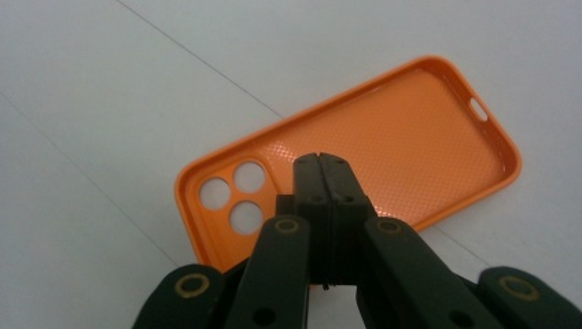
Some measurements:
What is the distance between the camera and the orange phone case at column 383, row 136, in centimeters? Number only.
15.4

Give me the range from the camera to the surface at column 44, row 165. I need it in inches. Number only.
6.7

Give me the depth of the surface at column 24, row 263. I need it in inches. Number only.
6.1

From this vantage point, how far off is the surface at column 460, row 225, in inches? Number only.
5.5

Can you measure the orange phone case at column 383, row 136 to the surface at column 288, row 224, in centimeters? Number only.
9.9

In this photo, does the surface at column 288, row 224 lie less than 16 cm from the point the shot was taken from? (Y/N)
Y.

